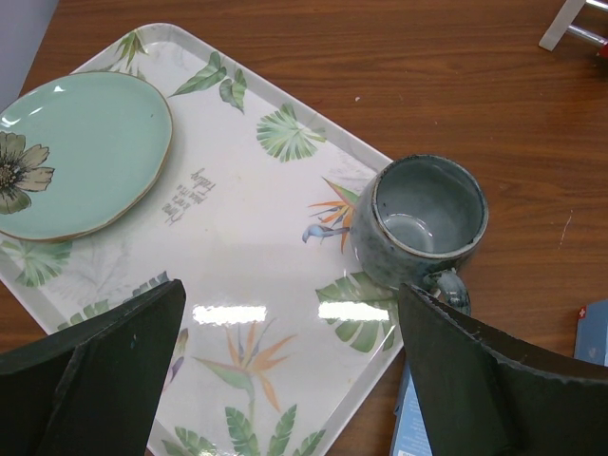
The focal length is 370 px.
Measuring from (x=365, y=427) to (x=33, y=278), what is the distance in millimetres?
312

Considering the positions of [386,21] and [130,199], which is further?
[386,21]

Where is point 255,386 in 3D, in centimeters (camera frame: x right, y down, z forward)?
(-4.3, 12.1, 28.8)

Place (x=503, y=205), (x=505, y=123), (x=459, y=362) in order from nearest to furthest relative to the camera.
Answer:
(x=459, y=362) → (x=503, y=205) → (x=505, y=123)

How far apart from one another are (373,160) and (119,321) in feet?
0.979

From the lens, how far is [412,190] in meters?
0.301

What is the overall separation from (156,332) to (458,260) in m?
0.191

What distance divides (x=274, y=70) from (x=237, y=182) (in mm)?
157

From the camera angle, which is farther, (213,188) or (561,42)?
(561,42)

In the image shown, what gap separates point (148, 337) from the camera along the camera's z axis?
0.114 metres

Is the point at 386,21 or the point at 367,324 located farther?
the point at 386,21

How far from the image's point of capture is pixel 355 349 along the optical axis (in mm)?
297

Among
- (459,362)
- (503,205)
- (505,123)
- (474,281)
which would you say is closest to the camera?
(459,362)

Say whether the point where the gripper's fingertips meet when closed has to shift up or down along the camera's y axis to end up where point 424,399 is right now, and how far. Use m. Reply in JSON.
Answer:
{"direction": "down", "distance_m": 0.029}

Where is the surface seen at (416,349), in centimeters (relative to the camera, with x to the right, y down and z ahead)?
(3.6, 4.0, 12.4)

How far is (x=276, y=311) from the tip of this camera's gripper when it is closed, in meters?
0.168

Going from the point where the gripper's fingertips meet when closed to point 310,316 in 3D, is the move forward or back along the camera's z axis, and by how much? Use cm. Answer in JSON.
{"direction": "forward", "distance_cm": 15.9}

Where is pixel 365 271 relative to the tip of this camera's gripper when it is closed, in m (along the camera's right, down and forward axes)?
(0.052, 0.007, 0.146)

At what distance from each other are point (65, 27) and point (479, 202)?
1.763ft

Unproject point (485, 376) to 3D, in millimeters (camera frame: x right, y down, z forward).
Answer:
(37, 31, 77)

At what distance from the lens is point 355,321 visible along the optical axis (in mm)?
305

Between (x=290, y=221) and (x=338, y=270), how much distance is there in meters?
0.064

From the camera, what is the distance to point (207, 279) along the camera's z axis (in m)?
0.322

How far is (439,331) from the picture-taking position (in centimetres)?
10.4

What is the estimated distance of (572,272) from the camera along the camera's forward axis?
12.67 inches

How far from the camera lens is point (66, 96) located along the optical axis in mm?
395

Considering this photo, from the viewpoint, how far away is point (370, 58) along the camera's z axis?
431 mm
